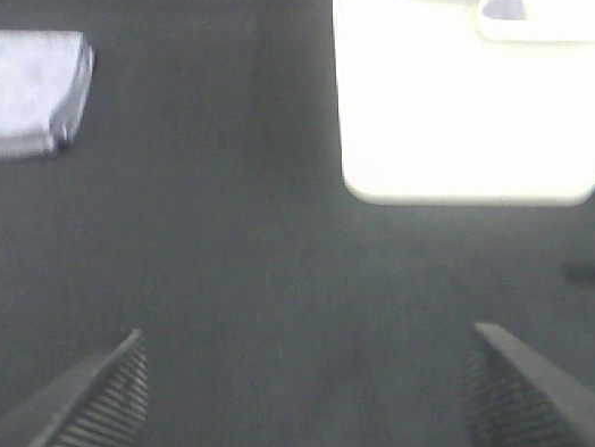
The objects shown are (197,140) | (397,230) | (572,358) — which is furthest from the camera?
(197,140)

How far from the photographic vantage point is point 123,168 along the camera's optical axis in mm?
509

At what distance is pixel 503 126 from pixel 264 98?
253 mm

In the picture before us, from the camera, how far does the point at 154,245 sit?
0.456m

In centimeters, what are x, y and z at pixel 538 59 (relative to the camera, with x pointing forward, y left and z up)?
(35.6, -15.1, 10.2)

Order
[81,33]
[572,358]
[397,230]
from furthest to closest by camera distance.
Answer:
[81,33], [397,230], [572,358]

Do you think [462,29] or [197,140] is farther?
[197,140]

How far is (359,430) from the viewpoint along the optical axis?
0.366 metres

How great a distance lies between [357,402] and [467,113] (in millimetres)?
211

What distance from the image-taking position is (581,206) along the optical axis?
48.6 cm

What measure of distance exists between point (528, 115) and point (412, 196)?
11.7cm

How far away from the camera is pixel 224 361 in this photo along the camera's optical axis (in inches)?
15.53

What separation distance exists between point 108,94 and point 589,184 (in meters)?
0.449

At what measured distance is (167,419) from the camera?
1.213ft

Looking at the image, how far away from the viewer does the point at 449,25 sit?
0.339 meters

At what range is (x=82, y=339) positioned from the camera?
403 mm

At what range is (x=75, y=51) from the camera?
58.2 cm

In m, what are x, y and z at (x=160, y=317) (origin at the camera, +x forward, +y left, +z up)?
(0.415, 0.099, -0.069)

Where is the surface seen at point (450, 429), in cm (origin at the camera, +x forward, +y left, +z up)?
(36.7, -9.8, -13.2)

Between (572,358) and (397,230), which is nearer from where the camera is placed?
(572,358)

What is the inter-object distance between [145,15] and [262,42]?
144 millimetres

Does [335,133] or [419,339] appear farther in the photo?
[335,133]

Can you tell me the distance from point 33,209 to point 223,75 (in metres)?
0.232
